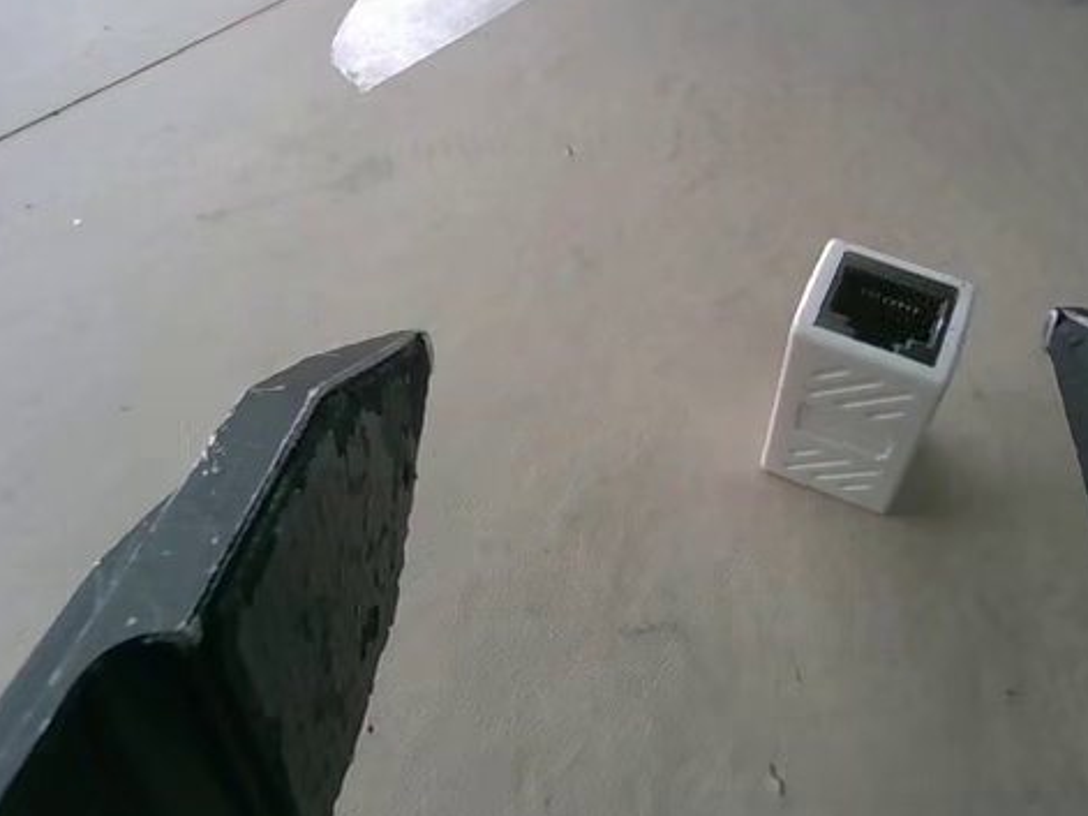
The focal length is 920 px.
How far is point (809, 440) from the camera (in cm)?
12.8
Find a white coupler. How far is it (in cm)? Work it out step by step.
Position in the image: (865, 375)
Endpoints: (786, 350), (939, 404)
Size in pixels = sqrt((939 - 786)^2 + (404 - 350)^2) = 162 px
True size: about 2.0 cm
Distance from the camera = focal length * true size / size in pixels = 920 * 2.0 / 162 = 11.4 cm
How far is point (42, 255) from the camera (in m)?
0.17
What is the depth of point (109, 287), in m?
0.17
